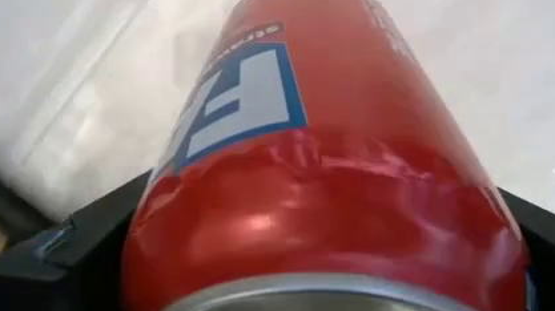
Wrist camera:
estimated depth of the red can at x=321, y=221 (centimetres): 5.5
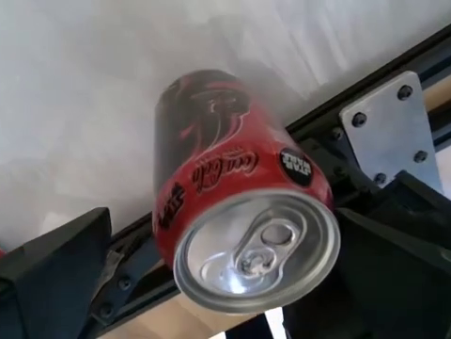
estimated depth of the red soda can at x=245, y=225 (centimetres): 10.0
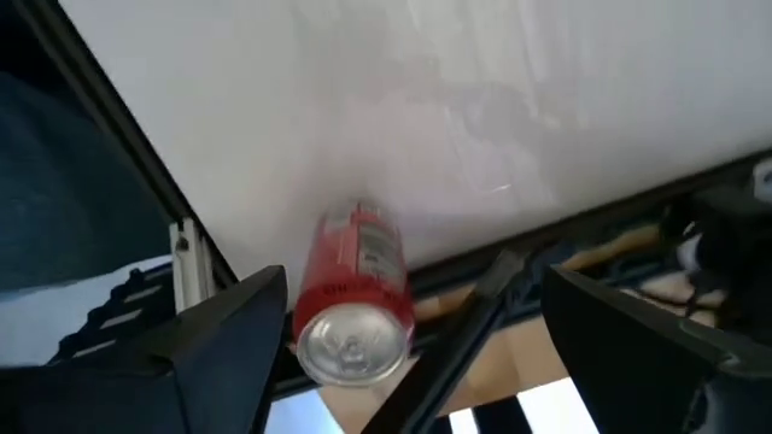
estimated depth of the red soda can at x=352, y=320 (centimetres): 19.6
